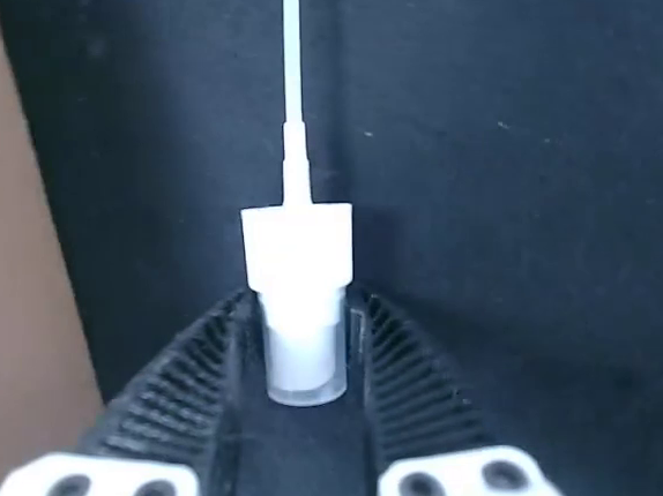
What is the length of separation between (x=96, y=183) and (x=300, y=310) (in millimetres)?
69

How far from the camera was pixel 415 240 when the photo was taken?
0.403 feet

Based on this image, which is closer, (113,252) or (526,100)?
(526,100)

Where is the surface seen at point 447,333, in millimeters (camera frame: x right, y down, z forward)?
(28, 21, 128)

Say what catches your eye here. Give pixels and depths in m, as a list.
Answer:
- brown box wall (13, 220): 0.134 m

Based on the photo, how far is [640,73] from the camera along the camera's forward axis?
0.113m

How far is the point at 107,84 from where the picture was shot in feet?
0.430

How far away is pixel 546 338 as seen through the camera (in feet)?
0.403

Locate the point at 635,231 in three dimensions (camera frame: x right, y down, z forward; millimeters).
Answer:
(66, -4, 115)

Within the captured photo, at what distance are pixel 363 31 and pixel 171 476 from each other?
95mm

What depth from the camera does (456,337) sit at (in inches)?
5.03

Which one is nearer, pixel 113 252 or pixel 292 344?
pixel 292 344

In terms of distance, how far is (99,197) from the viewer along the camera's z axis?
0.460 feet

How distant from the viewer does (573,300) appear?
11.9 cm

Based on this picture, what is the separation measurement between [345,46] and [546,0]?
44 millimetres

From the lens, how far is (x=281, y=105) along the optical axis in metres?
0.128

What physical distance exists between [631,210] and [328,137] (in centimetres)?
6.9
